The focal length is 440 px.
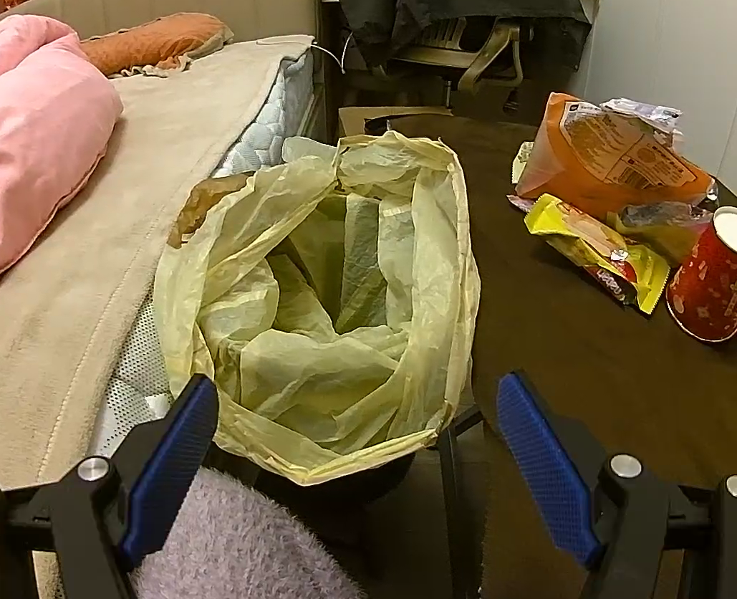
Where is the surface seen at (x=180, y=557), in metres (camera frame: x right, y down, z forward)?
(-0.106, 0.150, 0.204)

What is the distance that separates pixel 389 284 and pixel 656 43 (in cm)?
113.8

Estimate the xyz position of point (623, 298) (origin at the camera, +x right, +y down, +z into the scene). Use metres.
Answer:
(0.186, 0.002, 0.283)

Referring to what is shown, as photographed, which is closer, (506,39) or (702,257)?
(702,257)

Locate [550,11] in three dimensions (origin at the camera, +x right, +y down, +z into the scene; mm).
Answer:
(477, -727, 878)

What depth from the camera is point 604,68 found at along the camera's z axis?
115.7 cm

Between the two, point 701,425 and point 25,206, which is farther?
point 25,206

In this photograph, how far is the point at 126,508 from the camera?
0.063m

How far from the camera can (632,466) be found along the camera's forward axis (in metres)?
0.071

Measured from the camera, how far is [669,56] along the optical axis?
808 millimetres

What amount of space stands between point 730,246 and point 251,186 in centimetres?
35.4

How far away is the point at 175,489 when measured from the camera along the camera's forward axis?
79 millimetres

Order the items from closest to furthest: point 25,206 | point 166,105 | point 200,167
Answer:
1. point 25,206
2. point 200,167
3. point 166,105

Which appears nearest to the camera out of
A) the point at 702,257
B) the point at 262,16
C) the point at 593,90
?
the point at 702,257

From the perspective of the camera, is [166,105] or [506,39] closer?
[166,105]

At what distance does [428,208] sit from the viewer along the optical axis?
0.326m

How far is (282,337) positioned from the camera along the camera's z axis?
0.263 m

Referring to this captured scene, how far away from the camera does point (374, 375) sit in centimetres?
25.9

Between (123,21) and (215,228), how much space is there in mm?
1335

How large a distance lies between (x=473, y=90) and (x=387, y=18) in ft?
1.002

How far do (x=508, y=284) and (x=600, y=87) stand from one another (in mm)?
1339

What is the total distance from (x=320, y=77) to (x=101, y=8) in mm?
818

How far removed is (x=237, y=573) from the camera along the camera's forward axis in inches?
8.25
